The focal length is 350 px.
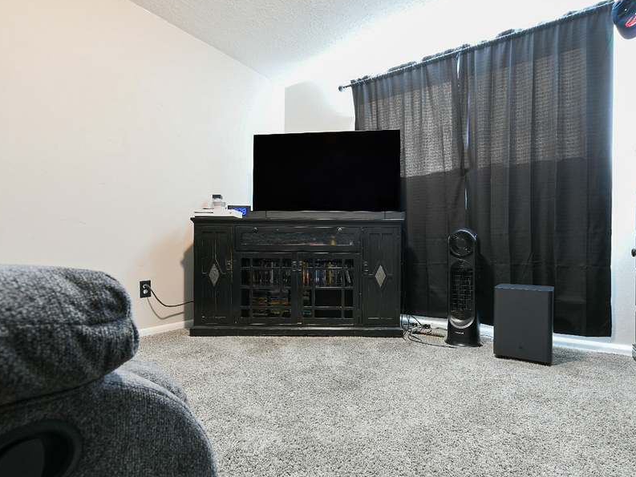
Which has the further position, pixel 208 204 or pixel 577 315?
pixel 208 204

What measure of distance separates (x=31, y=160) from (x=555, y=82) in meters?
3.08

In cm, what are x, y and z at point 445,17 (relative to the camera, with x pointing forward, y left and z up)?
(257, -94, 161)

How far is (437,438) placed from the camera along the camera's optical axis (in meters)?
1.05

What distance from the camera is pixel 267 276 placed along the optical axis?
2.49 metres

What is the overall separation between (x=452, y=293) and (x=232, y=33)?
251 cm

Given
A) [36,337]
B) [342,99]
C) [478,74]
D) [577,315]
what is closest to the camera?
[36,337]

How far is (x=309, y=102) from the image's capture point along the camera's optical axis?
11.2ft

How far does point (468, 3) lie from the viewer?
7.99 ft

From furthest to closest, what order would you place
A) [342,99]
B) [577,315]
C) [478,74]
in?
[342,99]
[478,74]
[577,315]

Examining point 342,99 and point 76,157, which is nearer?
point 76,157

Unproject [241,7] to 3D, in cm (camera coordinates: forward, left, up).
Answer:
(251, 52, 158)

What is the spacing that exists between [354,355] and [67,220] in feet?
6.06

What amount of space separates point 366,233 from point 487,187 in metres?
0.89

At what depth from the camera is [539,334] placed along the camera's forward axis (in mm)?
1727

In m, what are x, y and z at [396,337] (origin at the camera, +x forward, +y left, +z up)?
(2.30, -0.53, -0.67)

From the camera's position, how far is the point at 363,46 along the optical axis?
2970mm

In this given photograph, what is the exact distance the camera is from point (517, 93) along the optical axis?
7.50 feet

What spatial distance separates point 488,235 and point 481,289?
0.37 m

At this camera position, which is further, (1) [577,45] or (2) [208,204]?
(2) [208,204]

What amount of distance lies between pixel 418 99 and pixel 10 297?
2870 millimetres

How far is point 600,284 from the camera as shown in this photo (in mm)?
1938

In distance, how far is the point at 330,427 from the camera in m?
1.13
